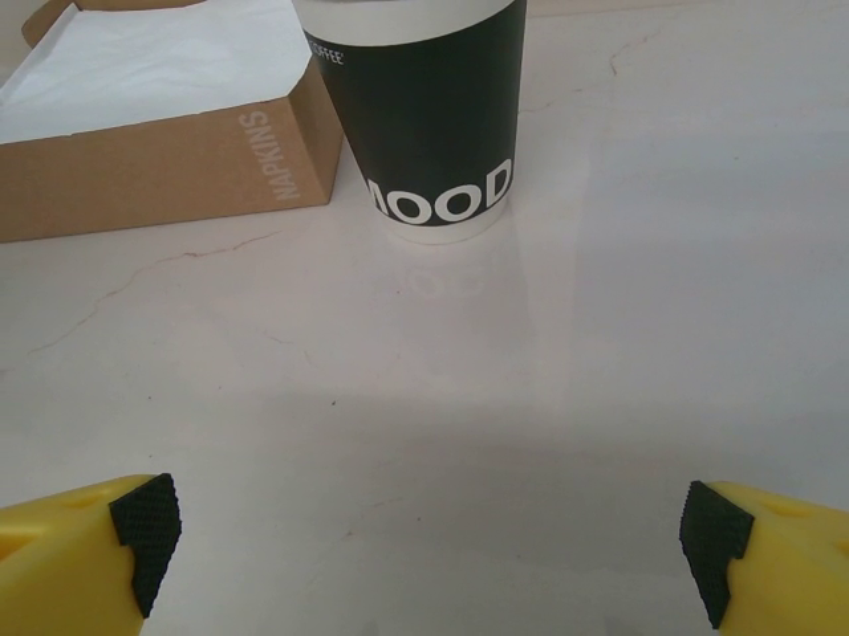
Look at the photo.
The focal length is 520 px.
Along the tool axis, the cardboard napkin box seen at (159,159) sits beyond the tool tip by 7.1 inches.
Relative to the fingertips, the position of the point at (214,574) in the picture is lower.
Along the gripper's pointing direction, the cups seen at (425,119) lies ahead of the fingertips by 4.7 inches.
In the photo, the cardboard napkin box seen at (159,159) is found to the left of the gripper.
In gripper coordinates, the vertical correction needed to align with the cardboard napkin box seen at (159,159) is 1.2 inches up.
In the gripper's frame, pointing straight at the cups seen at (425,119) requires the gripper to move up.
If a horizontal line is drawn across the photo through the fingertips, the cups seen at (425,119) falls above it.
